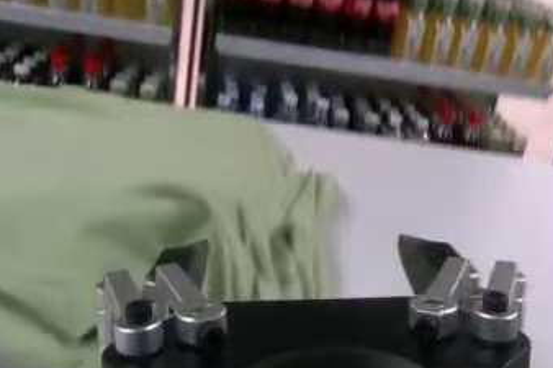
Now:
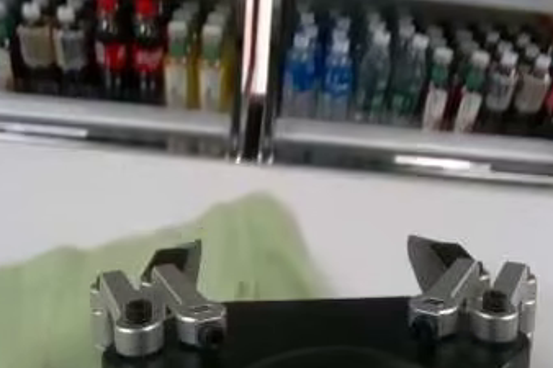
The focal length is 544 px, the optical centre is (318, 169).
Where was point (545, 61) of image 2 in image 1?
[424, 122]
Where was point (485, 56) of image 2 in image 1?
[375, 117]
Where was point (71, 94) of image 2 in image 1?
hidden
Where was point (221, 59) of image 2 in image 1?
hidden
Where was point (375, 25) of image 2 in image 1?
[287, 89]
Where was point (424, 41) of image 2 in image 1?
[326, 103]
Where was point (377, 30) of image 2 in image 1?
[288, 93]
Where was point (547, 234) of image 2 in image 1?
[339, 143]
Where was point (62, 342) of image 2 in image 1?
[44, 148]
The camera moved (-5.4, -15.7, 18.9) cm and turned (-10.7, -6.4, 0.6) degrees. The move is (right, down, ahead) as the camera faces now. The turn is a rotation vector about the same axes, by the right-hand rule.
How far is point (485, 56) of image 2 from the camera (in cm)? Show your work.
Same point in image 1: (375, 117)
Lens distortion: small
Corrected for the turn = (375, 117) rotated by (10.7, 6.4, -0.6) degrees = (440, 8)
Shift in y = 8 - 56 = -48 px
Pixels from centre = 8 - 169 = -161 px
Depth = (focal length * move down - pixels from centre * move ahead) / shift = (544 * (-15.7) - (-161) * 18.9) / (-48) = (-8540.8 - (-3042.9)) / (-48) = -5497.9 / (-48) = 114.5 cm
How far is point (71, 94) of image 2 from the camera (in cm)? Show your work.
Same point in image 1: hidden, so can't triangulate
Estimated depth ≈ 115.0 cm
